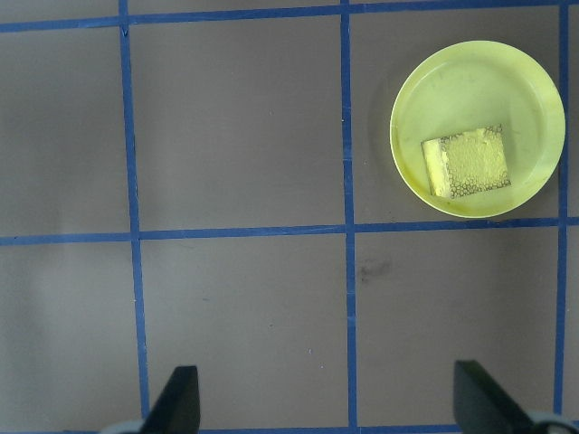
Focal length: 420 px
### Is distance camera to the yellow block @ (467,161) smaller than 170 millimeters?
no

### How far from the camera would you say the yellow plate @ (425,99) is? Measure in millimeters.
Depth: 452 millimeters.

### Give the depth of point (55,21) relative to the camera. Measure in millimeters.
Depth: 454 millimeters.

